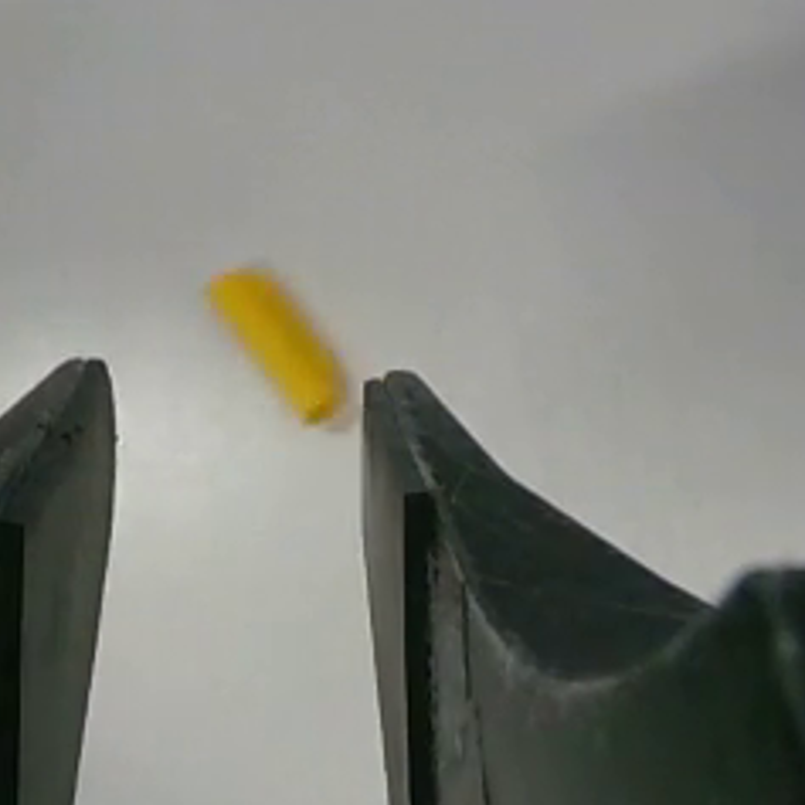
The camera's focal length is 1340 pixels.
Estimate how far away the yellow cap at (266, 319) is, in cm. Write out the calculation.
Actual size ≈ 4.4 cm
Opposite edges: (226, 268), (341, 415)
Apparent size = √((341 - 226)² + (415 - 268)²) = 187 px
Distance from the camera = focal length · actual size / apparent size = 1340 · 4.4 / 187 = 31.5 cm
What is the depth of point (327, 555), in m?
0.297
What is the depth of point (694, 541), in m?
0.269
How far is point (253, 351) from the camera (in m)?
0.310
